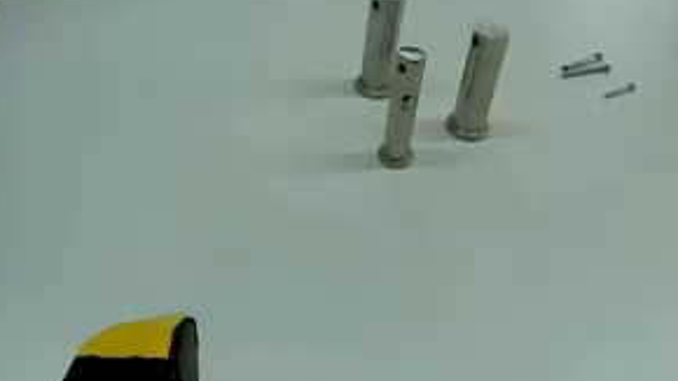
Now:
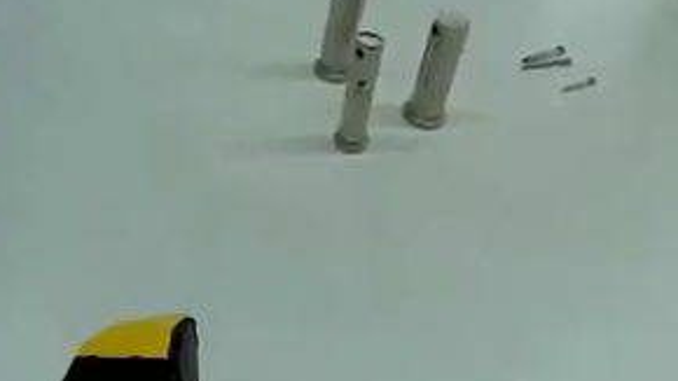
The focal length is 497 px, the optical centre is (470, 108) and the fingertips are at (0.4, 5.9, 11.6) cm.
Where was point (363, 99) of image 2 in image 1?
[407, 114]
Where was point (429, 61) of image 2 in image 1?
[470, 73]
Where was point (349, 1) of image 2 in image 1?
[387, 17]
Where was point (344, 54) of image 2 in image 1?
[385, 70]
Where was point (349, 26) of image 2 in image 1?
[388, 42]
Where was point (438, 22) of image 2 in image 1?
[478, 33]
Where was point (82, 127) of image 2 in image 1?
[121, 148]
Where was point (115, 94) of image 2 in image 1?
[153, 116]
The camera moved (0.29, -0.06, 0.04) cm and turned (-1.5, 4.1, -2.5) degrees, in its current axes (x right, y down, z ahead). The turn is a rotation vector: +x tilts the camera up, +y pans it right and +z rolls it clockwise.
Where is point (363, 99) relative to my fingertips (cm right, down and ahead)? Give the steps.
Same point in image 1: (407, 114)
Lens distortion: small
Corrected for the turn = (407, 114) rotated by (1.5, -4.1, 2.5) degrees = (371, 97)
Disparity in x = 371 − 363 = 8 px, too small to triangulate
Depth by eye ≈ 23.3 cm
Right of the camera = (x − centre x) × depth / focal length = (363 − 470) × 23.3 / 497 = -5.0 cm
Down from the camera = (y − centre y) × depth / focal length = (99 − 108) × 23.3 / 497 = -0.4 cm
Offset = (right, down, depth) − fingertips = (-5.0, -0.4, 23.3) − (0.4, 5.9, 11.6) = (-5.4, -6.3, 11.7) cm
Between the fingers? no
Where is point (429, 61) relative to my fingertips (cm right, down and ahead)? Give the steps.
Same point in image 1: (470, 73)
Lens distortion: small
Corrected for the turn = (470, 73) rotated by (1.5, -4.1, 2.5) degrees = (436, 59)
Disparity in x = 436 − 429 = 7 px, too small to triangulate
Depth by eye ≈ 26.2 cm
Right of the camera = (x − centre x) × depth / focal length = (429 − 470) × 26.2 / 497 = -2.2 cm
Down from the camera = (y − centre y) × depth / focal length = (61 − 108) × 26.2 / 497 = -2.5 cm
Offset = (right, down, depth) − fingertips = (-2.2, -2.5, 26.2) − (0.4, 5.9, 11.6) = (-2.6, -8.4, 14.6) cm
Between the fingers? no
